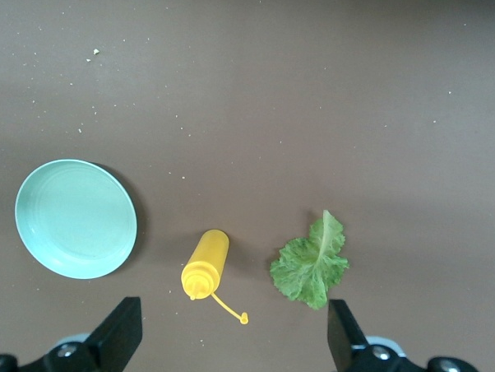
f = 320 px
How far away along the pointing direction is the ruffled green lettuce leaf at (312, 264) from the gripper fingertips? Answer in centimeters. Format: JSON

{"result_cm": 32.9}

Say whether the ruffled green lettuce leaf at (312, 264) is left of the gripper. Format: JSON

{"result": false}

